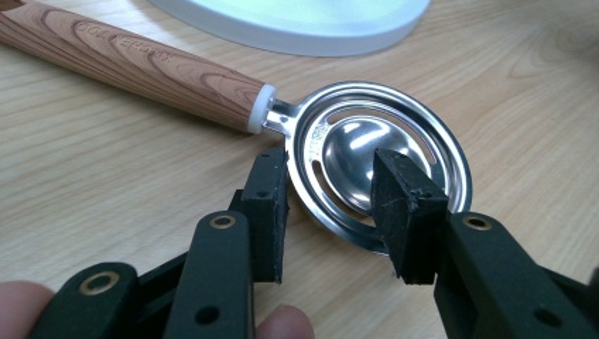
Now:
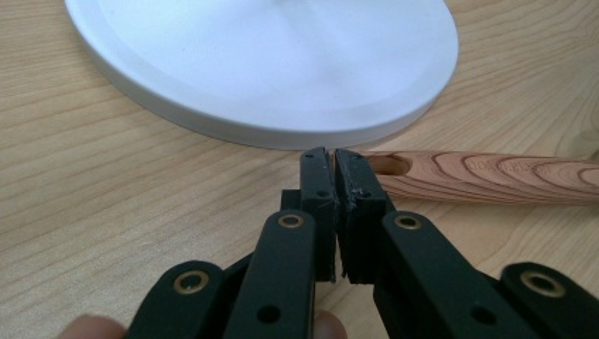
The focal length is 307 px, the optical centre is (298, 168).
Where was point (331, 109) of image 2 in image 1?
[330, 22]
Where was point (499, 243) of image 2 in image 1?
[464, 129]
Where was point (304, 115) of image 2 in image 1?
[308, 23]
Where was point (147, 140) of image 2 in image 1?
[178, 39]
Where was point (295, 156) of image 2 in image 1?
[301, 59]
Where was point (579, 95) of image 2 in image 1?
[531, 34]
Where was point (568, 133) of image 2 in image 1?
[521, 60]
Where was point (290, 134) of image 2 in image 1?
[298, 37]
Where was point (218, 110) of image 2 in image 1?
[239, 14]
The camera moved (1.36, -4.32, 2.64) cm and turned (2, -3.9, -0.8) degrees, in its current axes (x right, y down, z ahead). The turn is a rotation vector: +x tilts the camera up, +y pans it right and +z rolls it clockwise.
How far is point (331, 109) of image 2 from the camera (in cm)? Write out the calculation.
Match in image 1: (330, 22)
Lens distortion: small
Without the rotation = (330, 22) rotated by (-2, 3.9, 0.8) degrees = (353, 34)
Parallax in y = 34 − 109 = -75 px
Pixels from centre = 34 − 168 = -134 px
Depth = (focal length × move down − pixels from centre × move ahead) / parallax = (307 × (-4.32) − (-134) × 2.64) / (-75) = (-1326.24 − (-353.76)) / (-75) = -972.48 / (-75) = 13.0 cm
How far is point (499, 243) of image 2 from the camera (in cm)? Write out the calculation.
Match in image 1: (464, 129)
Lens distortion: small
Without the rotation = (464, 129) rotated by (-2, 3.9, 0.8) degrees = (492, 141)
Parallax in y = 141 − 243 = -102 px
Pixels from centre = 141 − 168 = -27 px
Depth = (focal length × move down − pixels from centre × move ahead) / parallax = (307 × (-4.32) − (-27) × 2.64) / (-102) = (-1326.24 − (-71.28)) / (-102) = -1254.96 / (-102) = 12.3 cm
